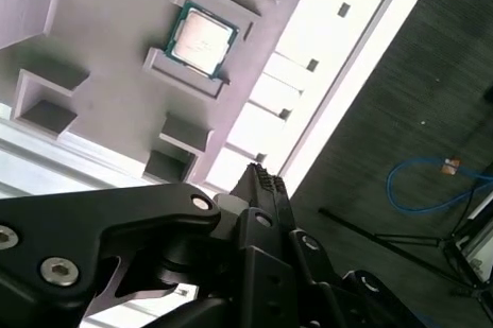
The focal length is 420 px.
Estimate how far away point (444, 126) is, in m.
1.185
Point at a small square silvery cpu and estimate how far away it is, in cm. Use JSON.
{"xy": [202, 40], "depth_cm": 27.1}
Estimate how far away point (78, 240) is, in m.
0.083
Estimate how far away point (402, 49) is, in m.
1.077
